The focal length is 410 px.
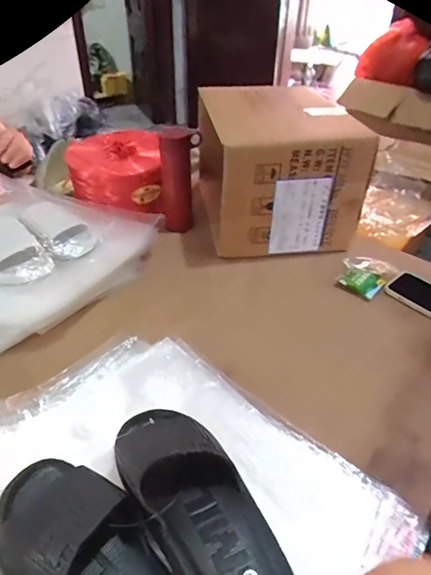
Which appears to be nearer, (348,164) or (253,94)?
(348,164)

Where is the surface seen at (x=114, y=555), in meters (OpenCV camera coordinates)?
(-0.095, 0.253, 0.385)

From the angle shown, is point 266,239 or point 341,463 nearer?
point 341,463

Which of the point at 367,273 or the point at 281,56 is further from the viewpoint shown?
the point at 281,56

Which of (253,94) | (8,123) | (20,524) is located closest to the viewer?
(20,524)

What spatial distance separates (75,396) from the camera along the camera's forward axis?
522 millimetres

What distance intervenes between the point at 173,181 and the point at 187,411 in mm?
485

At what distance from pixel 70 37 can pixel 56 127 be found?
17.44 inches

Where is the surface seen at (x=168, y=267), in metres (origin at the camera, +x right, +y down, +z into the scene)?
(-0.096, -0.041, 0.845)

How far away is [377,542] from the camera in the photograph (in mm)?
413

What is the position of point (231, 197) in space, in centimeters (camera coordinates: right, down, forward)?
(2.9, -16.6, 75.1)

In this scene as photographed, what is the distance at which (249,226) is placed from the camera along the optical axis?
0.779m

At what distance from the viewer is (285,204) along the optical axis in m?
0.751

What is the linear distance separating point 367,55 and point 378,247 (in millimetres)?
1394

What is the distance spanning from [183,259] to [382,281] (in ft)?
1.264

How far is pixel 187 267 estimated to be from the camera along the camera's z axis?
2.750 ft

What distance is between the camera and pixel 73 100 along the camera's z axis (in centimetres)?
211.8

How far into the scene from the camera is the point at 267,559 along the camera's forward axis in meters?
0.355

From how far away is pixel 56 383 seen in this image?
0.581 m

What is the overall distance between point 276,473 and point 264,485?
0.082ft

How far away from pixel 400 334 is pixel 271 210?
313mm

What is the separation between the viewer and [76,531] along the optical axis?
36.2cm

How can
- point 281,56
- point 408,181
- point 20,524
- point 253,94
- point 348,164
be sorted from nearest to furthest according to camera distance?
point 20,524 < point 348,164 < point 253,94 < point 408,181 < point 281,56
